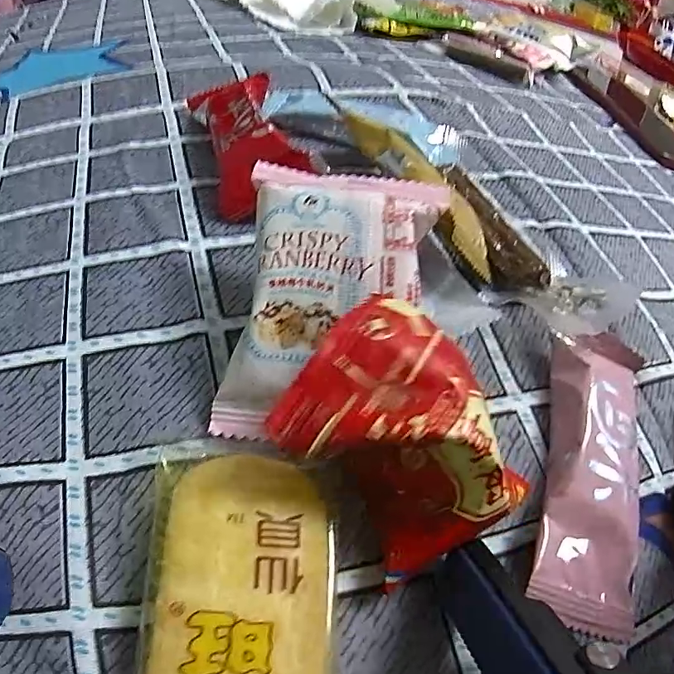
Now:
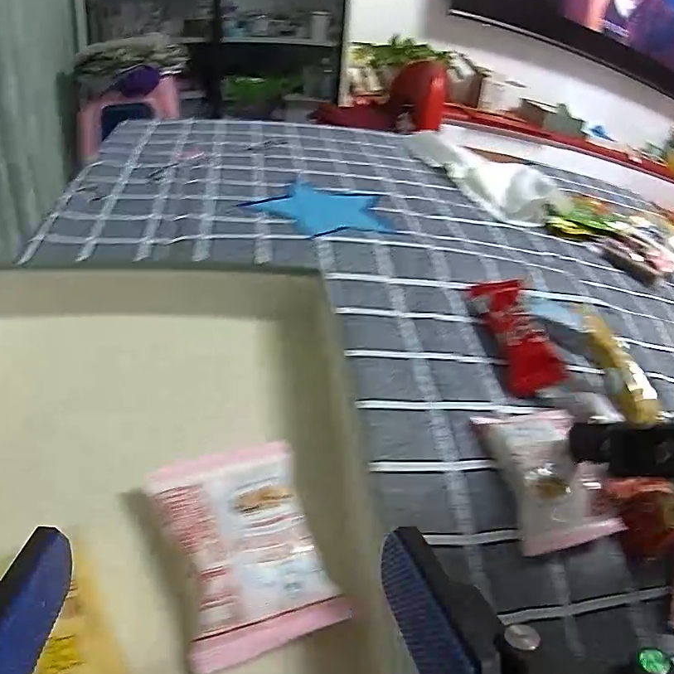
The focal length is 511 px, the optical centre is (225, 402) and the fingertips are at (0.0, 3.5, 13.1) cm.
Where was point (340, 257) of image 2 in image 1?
[26, 113]
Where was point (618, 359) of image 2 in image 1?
[392, 141]
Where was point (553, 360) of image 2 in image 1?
[286, 155]
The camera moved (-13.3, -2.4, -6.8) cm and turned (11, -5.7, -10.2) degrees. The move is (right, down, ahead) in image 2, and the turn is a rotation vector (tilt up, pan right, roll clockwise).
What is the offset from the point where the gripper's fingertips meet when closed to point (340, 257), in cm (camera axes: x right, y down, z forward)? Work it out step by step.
Same point in image 1: (26, 113)
Lens distortion: too large to triangulate
Estimated depth ~ 33.2 cm
Right of the camera ~ 7.8 cm
Down from the camera ~ -9.9 cm
Offset = (right, down, depth) - fingertips = (7.8, -9.9, 33.2) - (0.0, 3.5, 13.1) = (7.8, -13.4, 20.1) cm
Between the fingers? no
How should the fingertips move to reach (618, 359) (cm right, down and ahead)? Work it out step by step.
Same point in image 1: (392, 141)
Lens distortion: too large to triangulate
Estimated depth ~ 22.4 cm
Right of the camera ~ 22.1 cm
Down from the camera ~ -2.4 cm
Offset = (right, down, depth) - fingertips = (22.1, -2.4, 22.4) - (0.0, 3.5, 13.1) = (22.1, -5.9, 9.3) cm
Between the fingers? no
